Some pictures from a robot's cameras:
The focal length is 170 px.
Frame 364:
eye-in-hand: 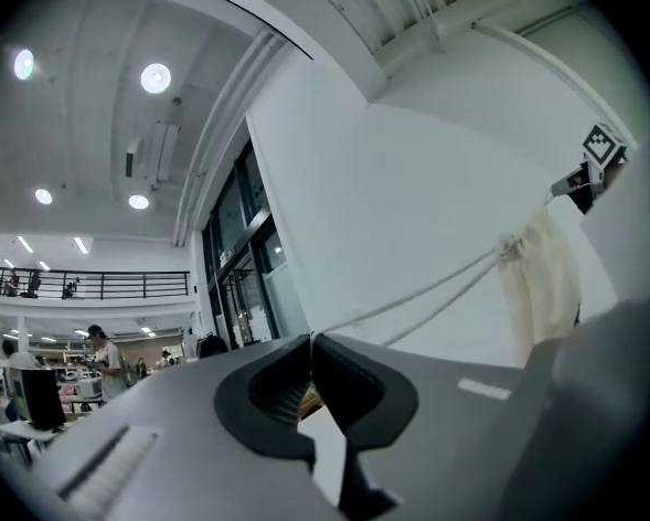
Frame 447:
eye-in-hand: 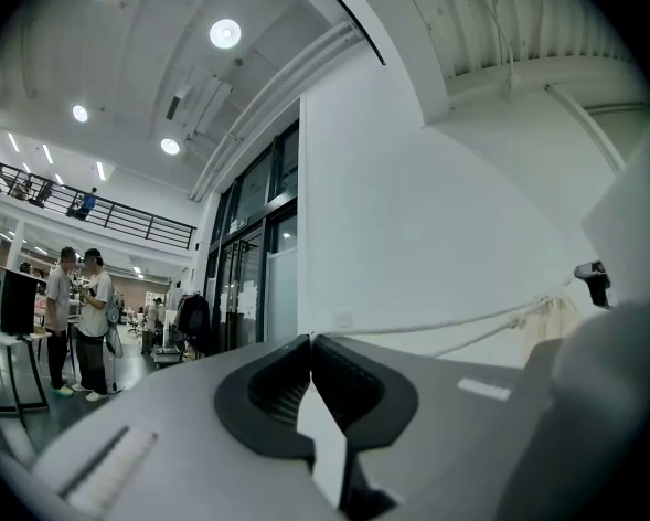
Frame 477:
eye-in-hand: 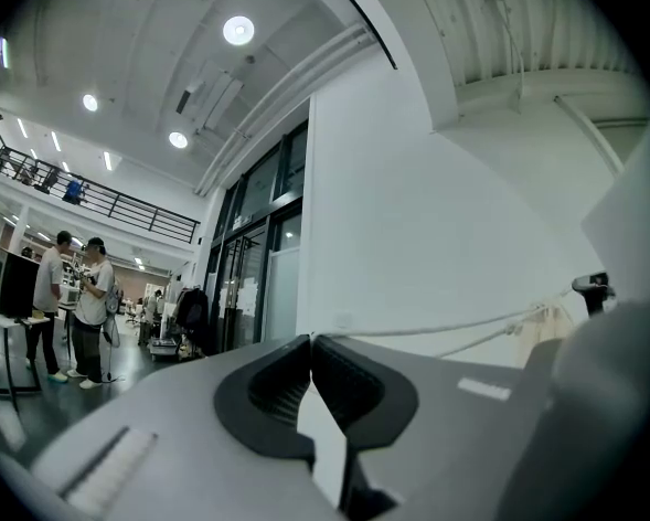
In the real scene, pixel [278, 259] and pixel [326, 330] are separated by 1.42 m, point to point.
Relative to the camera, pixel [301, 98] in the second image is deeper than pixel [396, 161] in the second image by 1.26 m.
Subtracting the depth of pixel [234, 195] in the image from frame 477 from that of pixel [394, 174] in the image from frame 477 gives -3.11 m.
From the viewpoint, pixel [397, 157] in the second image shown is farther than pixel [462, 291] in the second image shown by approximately 0.34 m.
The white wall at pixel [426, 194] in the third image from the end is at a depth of 0.76 m.
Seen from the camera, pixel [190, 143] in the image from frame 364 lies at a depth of 3.11 m.
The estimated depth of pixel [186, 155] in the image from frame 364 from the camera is 3.30 m.
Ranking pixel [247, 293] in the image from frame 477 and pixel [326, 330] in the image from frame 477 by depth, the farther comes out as pixel [247, 293] in the image from frame 477.
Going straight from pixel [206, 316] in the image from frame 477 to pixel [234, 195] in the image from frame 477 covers 3.29 m.
